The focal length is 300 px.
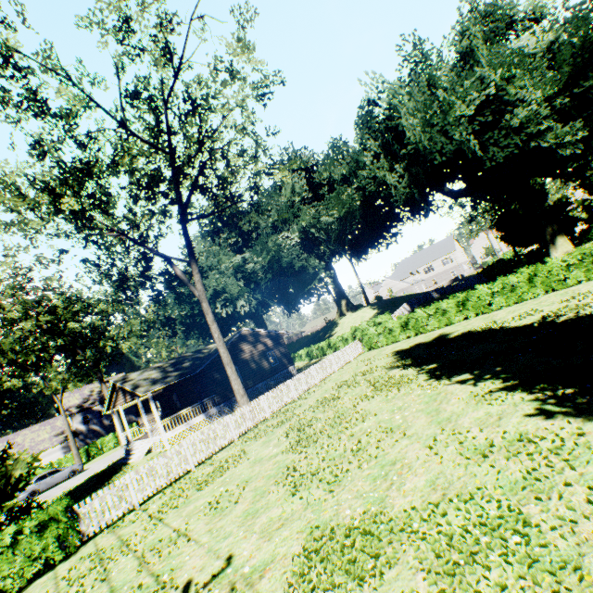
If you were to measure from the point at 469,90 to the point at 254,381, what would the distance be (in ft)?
95.6

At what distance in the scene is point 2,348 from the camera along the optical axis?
34.7 meters

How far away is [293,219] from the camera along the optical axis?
41.8 metres

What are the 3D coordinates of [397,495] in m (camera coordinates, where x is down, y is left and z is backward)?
(3.99, -2.03, -5.95)

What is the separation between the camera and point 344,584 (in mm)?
4438

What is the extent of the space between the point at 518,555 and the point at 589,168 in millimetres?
40420

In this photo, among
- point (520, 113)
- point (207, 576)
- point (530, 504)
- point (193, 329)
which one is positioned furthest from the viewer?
point (193, 329)

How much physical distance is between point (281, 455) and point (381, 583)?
23.2 feet

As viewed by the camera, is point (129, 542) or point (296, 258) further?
point (296, 258)

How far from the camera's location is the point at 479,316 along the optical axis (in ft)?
67.3

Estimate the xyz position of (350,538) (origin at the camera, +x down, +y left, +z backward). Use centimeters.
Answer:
(431, -96, -528)

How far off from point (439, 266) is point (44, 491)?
3290 inches

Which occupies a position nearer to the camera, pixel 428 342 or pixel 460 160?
pixel 428 342

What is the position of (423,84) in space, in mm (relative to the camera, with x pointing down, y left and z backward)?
(-20474, -12320, -28672)

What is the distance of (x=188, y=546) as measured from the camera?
7.46 meters

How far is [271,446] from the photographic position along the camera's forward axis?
1234 centimetres

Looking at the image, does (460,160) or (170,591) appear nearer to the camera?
(170,591)

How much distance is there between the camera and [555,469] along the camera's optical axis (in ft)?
16.1

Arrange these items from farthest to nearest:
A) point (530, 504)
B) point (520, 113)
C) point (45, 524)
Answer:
point (520, 113)
point (45, 524)
point (530, 504)

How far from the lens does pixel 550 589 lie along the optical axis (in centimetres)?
322

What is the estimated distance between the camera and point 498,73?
1955 centimetres

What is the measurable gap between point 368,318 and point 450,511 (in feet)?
135

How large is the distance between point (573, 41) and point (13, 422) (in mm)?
117577
